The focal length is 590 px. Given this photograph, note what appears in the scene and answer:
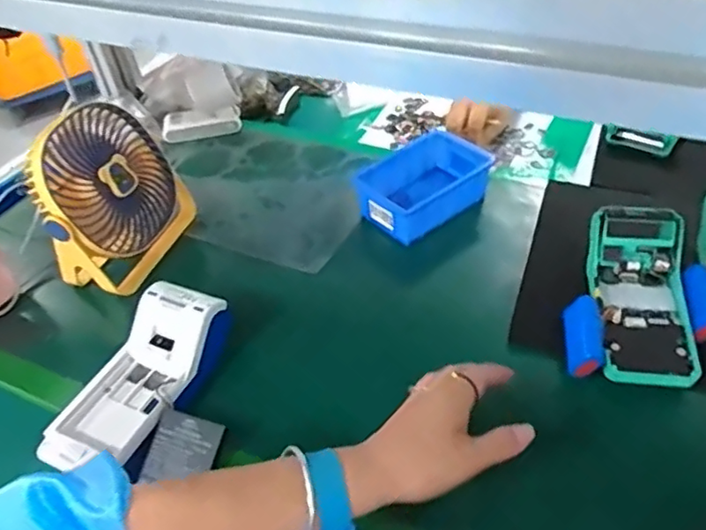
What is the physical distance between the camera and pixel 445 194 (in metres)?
0.65

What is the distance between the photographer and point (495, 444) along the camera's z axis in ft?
1.34

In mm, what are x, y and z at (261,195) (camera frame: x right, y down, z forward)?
(-113, -86, 739)

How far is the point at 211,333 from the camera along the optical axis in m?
0.54

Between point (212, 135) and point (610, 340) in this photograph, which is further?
point (212, 135)

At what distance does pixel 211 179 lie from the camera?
769 mm

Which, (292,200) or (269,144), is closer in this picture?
(292,200)

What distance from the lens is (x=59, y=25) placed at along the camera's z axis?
0.27m

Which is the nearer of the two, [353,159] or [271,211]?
[271,211]

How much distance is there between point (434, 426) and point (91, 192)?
41.5cm

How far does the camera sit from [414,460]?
393mm

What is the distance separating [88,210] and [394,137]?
43.0 centimetres

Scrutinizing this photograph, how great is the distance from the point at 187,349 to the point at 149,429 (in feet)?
0.25

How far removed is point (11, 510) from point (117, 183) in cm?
37.7

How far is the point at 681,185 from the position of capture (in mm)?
715

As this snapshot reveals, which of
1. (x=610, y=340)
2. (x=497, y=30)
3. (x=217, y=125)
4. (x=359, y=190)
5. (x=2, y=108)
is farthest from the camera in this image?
(x=2, y=108)

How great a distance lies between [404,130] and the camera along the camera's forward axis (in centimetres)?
85.1

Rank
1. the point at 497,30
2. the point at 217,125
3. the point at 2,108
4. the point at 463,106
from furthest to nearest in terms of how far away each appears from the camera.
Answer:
the point at 2,108 > the point at 217,125 > the point at 463,106 > the point at 497,30

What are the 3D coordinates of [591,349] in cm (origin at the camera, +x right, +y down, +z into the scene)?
(20.0, 7.1, 49.4)

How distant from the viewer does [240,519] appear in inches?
13.88

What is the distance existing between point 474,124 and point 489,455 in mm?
492

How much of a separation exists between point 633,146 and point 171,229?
0.58 meters

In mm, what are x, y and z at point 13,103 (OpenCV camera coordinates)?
(-1200, -569, 2129)
